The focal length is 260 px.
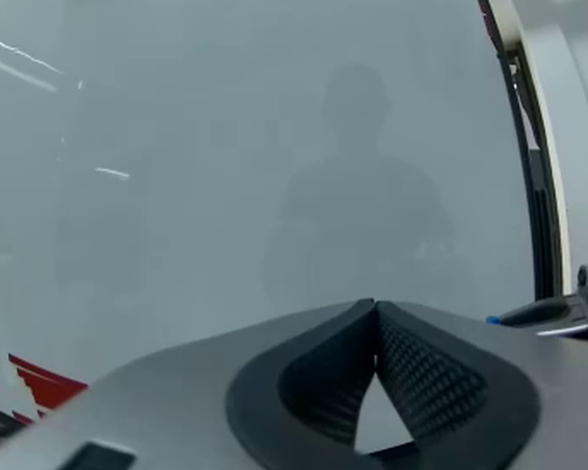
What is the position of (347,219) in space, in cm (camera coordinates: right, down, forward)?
(5.6, -1.5, 27.0)

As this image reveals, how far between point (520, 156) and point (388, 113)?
227 mm

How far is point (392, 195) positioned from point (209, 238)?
19.7cm

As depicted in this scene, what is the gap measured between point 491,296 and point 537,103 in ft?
2.597

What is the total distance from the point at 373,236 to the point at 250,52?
257 mm

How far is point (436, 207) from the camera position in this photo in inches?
10.70

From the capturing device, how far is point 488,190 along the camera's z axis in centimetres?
27.3

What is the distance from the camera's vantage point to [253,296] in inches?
10.59

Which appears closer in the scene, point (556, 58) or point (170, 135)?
point (170, 135)

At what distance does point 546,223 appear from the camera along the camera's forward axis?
268 mm

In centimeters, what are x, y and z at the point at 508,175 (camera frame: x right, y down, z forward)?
(29.9, -7.3, 27.3)

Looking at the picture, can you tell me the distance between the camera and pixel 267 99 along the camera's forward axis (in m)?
0.264

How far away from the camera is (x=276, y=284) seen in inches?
10.62

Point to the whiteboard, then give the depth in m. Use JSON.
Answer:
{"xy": [168, 146], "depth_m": 0.261}

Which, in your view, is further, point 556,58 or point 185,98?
point 556,58

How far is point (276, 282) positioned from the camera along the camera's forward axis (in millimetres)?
269

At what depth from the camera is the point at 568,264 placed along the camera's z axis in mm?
389
